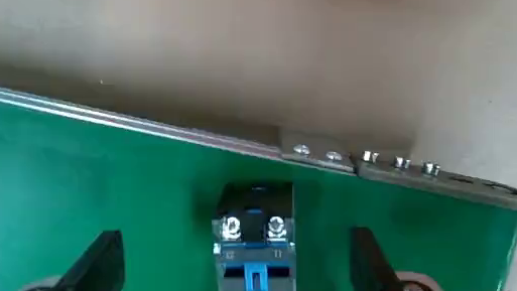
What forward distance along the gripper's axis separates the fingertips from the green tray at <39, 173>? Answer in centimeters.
Approximately 2.7 cm.
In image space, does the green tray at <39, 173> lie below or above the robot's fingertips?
In the image, the green tray at <39, 173> is above the robot's fingertips.
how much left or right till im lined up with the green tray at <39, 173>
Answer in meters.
From here, 0.095 m left.
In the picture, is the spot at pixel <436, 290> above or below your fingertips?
In the picture, the spot at pixel <436, 290> is below the fingertips.
